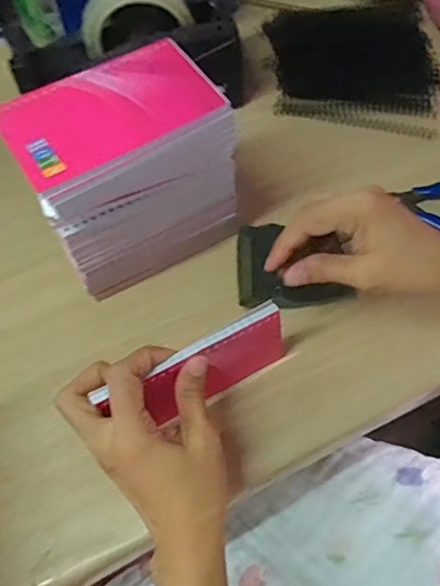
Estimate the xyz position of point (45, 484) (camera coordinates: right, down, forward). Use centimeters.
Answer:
(-11.6, 13.0, 42.5)

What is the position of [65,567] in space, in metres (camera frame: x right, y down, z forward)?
(-0.098, 0.179, 0.407)

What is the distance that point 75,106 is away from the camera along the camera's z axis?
372 mm

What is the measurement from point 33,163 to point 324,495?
427 millimetres

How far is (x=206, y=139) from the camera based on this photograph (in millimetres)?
384

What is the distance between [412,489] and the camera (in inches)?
21.21

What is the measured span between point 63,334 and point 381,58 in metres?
0.417

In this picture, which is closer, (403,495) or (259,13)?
(403,495)

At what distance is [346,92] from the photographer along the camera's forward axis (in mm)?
573

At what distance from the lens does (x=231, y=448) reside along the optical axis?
16.36 inches

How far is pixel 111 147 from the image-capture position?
35.8 centimetres

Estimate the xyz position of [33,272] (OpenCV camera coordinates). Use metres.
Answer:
(-0.154, -0.019, 0.512)

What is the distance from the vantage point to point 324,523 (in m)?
0.575

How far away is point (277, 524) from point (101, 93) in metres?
0.455

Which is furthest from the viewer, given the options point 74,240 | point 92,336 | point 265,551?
point 265,551

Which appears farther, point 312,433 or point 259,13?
point 259,13

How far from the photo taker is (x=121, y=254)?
0.443 meters

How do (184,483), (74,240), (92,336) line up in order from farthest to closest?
(92,336)
(74,240)
(184,483)

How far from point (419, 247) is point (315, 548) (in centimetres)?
36.4

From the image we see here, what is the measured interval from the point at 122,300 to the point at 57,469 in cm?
13.5

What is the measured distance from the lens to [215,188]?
1.409ft

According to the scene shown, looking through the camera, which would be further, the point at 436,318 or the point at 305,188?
the point at 305,188

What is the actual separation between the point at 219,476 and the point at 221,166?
0.697 ft
